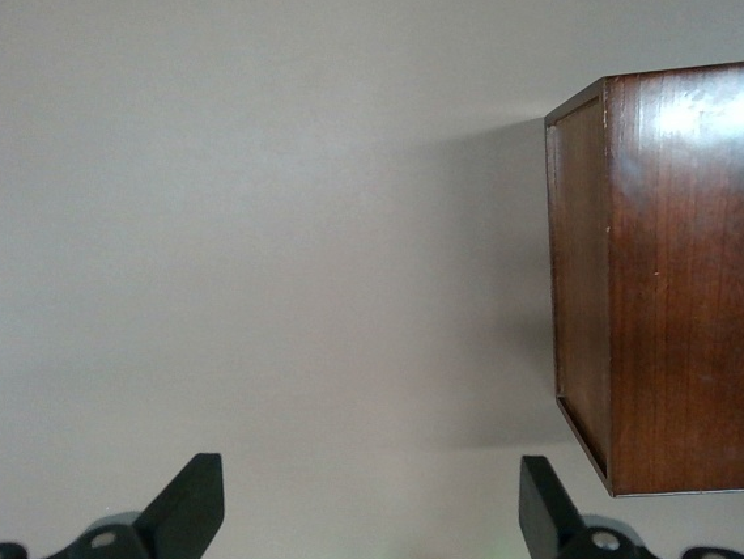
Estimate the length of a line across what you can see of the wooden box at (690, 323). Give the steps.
Actual size ~ 33.8 cm
Opposite edges: (680, 70), (698, 490)
Apparent size = sqrt((698 - 680)**2 + (490 - 70)**2) = 420 px
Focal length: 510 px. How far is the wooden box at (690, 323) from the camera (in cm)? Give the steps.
Distance from the camera = focal length * actual size / apparent size = 510 * 33.8 / 420 = 41.0 cm
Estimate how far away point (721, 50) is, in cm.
55.1
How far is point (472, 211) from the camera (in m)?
0.60
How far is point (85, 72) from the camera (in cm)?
59.9
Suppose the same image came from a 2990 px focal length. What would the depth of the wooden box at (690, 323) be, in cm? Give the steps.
Distance from the camera = focal length * actual size / apparent size = 2990 * 33.8 / 420 = 240.6 cm
